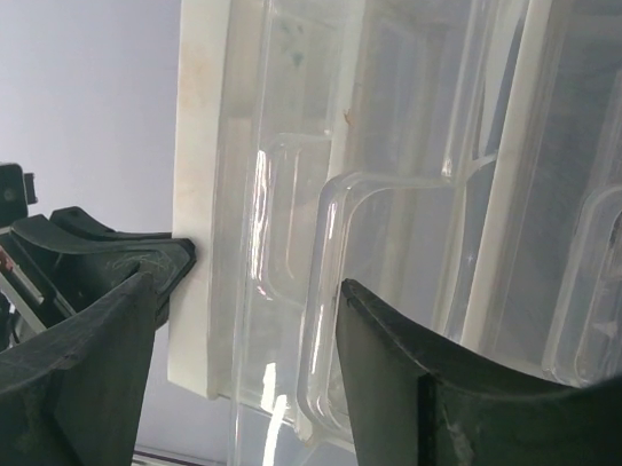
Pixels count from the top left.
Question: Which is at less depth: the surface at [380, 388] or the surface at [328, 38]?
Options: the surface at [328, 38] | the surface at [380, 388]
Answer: the surface at [380, 388]

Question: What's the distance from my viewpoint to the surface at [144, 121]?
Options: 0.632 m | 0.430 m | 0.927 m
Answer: 0.632 m

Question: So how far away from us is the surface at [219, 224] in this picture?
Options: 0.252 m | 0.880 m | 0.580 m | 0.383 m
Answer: 0.252 m

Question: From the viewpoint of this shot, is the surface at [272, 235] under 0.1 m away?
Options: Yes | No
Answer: No

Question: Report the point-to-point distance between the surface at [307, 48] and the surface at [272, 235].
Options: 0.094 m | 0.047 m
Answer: 0.094 m

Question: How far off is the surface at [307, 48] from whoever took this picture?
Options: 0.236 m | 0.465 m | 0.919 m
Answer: 0.236 m

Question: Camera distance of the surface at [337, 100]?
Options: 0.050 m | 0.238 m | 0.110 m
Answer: 0.238 m

